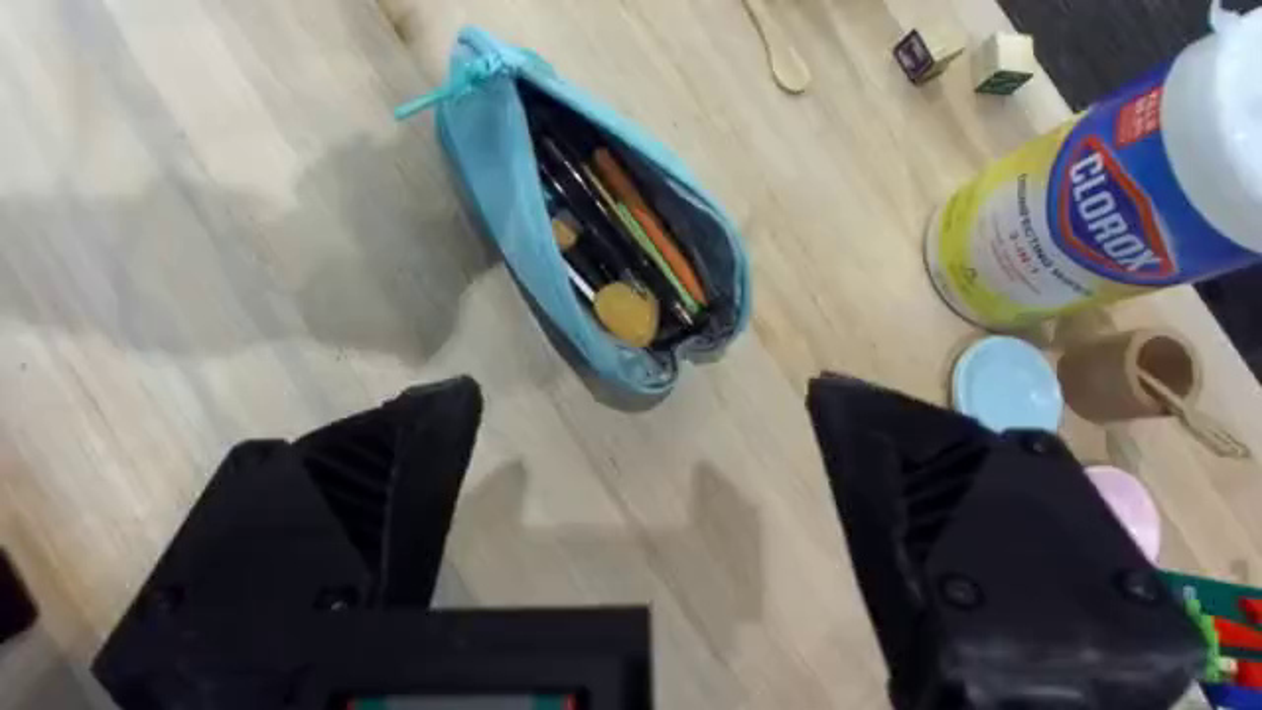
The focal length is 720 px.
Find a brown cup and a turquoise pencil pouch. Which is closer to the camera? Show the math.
Brown cup: pixel (1101, 363), depth ≈ 47.3 cm
Turquoise pencil pouch: pixel (509, 109), depth ≈ 35.9 cm
Compare the depths: 35.9 < 47.3
Answer: turquoise pencil pouch
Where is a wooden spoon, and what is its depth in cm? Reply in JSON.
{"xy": [1211, 432], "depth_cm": 41.9}
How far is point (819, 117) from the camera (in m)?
0.503
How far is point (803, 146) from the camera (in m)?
0.497
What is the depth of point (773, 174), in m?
0.489
